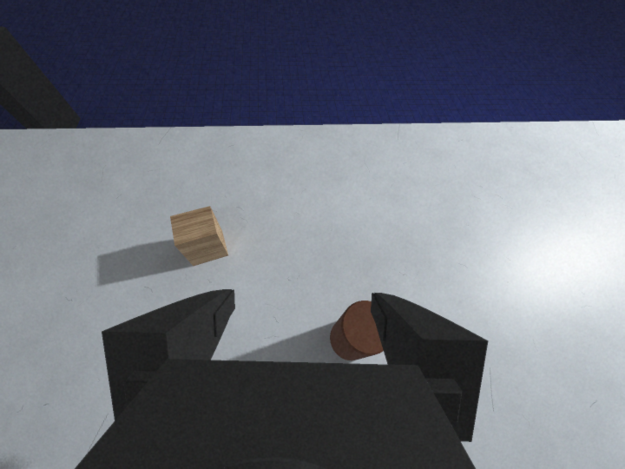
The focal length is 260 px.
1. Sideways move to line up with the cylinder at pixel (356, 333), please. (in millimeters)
Roughly 41 millimeters to the right.
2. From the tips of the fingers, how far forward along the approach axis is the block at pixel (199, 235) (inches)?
5.1 inches along the approach axis.
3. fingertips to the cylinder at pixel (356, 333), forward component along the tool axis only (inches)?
Around 2.3 inches forward.
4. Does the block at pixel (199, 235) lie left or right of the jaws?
From what I can see, left.
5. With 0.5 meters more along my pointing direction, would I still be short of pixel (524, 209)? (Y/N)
N
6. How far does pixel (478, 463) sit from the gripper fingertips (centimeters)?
The fingertips are 25.8 centimeters from pixel (478, 463).
